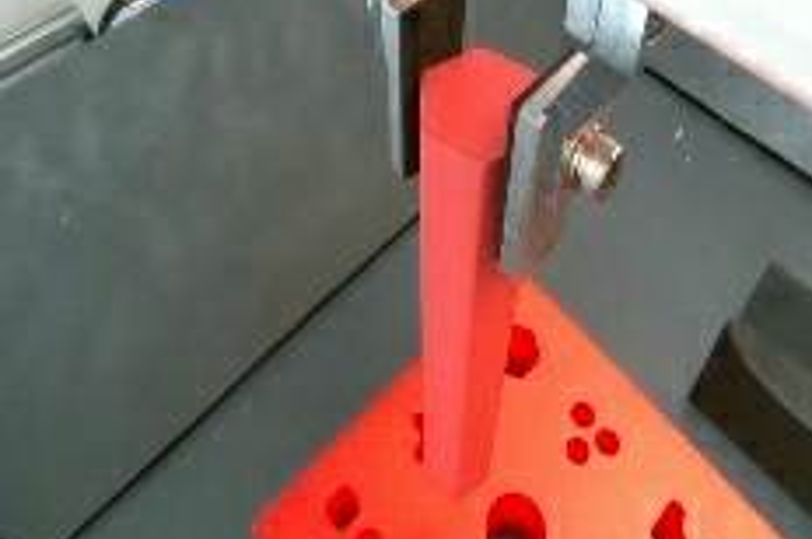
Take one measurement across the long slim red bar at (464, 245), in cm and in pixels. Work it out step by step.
Physical span ≈ 14.7 cm
Edges: (445, 487), (480, 51)
Span in the image = √((480 − 445)² + (487 − 51)²) = 437 px
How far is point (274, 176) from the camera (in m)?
0.43
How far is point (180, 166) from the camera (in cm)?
39.6
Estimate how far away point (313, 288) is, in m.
0.45
